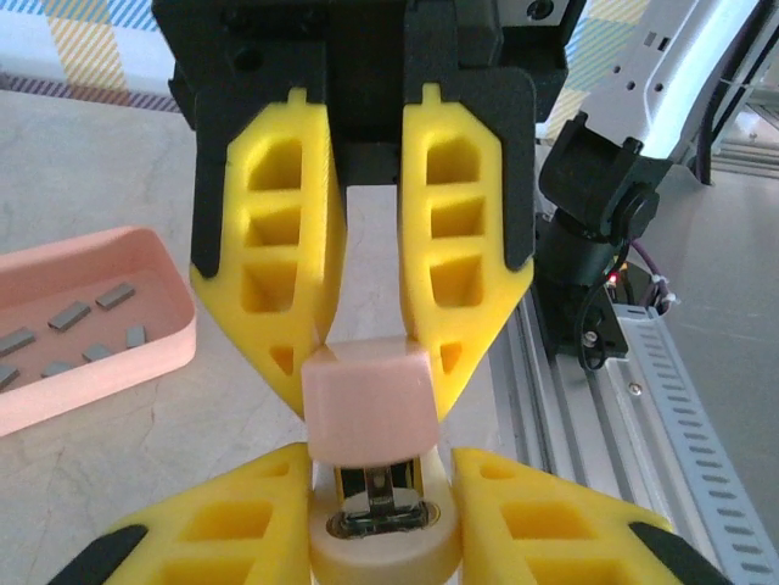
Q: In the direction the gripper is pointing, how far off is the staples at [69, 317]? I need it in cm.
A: Estimated 24.6 cm.
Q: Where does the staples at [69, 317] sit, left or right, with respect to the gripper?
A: Left, that's it.
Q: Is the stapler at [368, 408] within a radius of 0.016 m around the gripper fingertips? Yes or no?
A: No
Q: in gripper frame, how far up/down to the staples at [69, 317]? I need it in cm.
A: Move 10.0 cm down.
